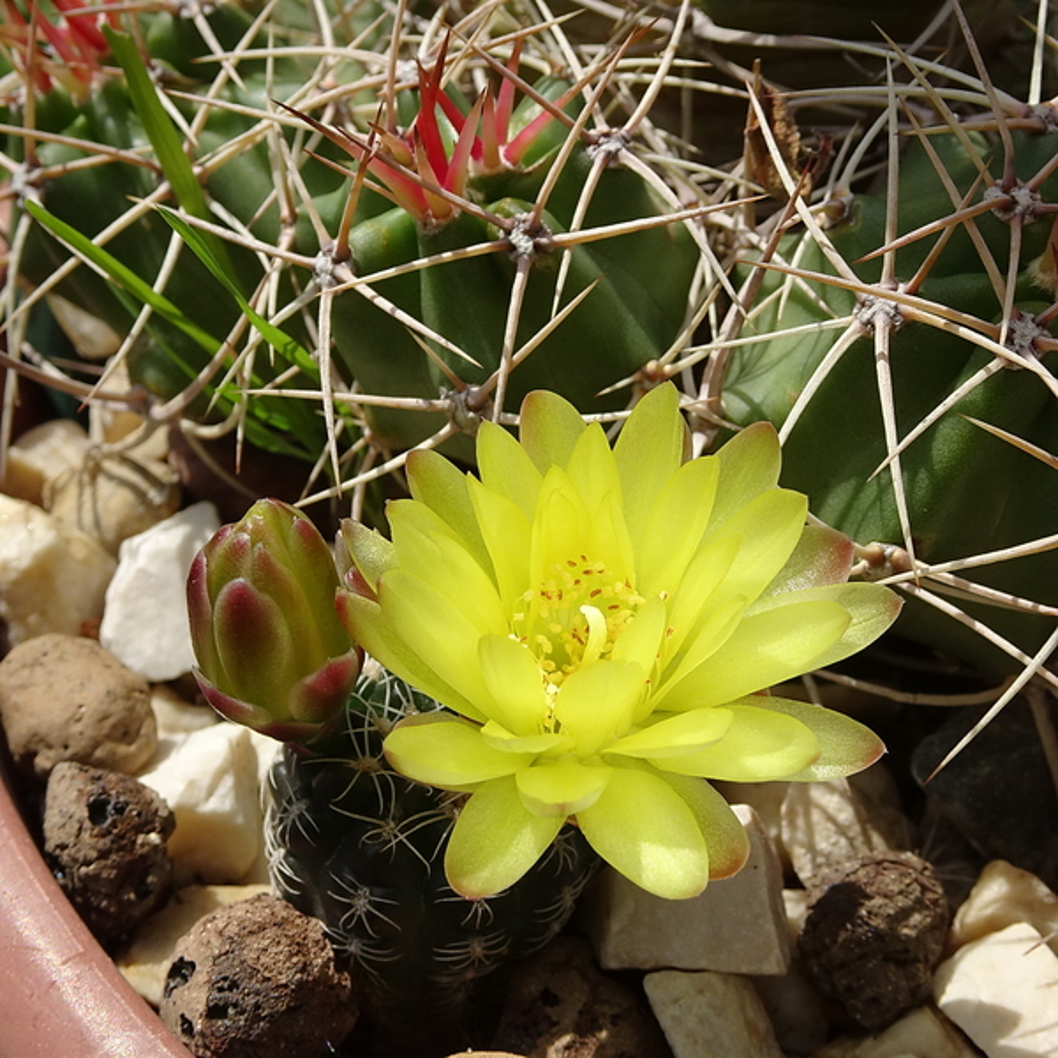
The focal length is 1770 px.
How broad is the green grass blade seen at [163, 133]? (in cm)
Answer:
Around 0.3 centimetres
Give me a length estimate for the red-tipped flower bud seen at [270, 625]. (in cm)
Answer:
Around 1.9 centimetres
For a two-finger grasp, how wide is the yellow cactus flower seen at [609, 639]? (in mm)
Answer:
Around 44 millimetres
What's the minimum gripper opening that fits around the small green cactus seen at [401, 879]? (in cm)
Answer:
Around 2.8 centimetres
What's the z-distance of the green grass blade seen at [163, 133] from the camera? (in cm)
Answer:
Around 18.4 centimetres
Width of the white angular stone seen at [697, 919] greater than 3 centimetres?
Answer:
No
